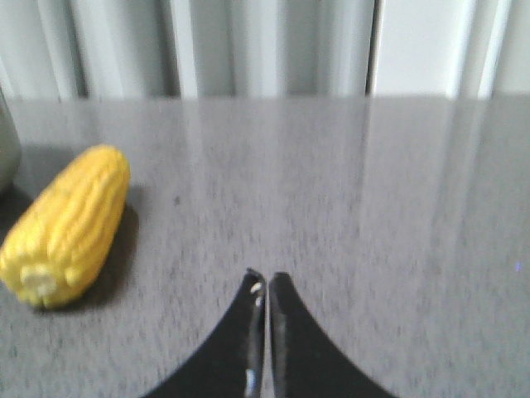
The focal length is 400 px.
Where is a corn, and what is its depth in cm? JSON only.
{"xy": [54, 252], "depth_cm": 21.4}
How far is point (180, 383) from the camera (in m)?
0.064
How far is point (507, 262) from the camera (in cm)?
26.4
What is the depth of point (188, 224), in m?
0.310
